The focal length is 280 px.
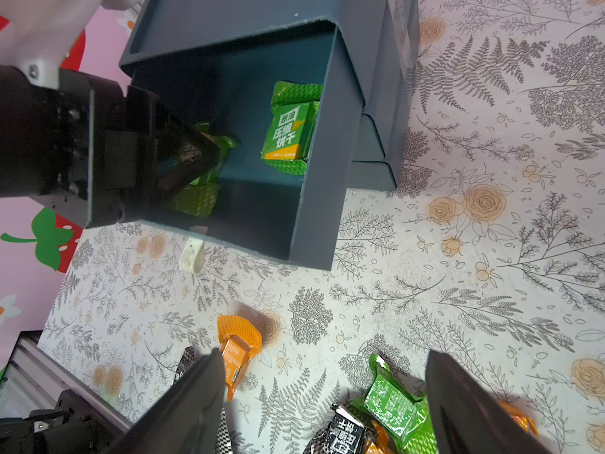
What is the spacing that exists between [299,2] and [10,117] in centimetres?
14.3

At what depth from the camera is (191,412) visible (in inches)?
3.15

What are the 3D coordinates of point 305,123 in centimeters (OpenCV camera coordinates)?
(0.3, -6.9, 19.4)

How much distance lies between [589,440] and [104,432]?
1.889ft

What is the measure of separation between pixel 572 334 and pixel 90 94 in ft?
1.23

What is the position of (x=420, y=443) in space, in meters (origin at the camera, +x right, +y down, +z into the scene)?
(0.109, 0.184, 0.253)

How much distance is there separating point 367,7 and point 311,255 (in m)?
0.15

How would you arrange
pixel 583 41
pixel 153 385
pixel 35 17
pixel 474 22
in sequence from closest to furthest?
pixel 35 17
pixel 583 41
pixel 474 22
pixel 153 385

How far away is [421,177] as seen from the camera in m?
0.32

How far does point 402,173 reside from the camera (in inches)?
12.97

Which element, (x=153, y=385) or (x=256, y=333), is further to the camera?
(x=153, y=385)

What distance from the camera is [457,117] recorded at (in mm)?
314

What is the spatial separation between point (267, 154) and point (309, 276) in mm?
189

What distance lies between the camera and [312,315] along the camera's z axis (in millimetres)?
341

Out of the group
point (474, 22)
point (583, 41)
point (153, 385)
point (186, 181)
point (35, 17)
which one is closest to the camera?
point (35, 17)

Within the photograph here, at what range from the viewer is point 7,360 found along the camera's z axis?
0.61 m

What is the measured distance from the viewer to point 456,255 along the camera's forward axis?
11.12 inches

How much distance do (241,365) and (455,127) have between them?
0.37 metres

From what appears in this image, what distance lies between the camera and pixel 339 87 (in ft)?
0.50

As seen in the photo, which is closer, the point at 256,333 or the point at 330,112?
the point at 330,112

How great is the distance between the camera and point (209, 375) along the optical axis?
0.09 metres

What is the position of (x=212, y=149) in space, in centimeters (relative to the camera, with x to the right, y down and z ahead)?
(-7.0, -5.7, 22.0)

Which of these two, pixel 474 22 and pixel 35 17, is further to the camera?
pixel 474 22
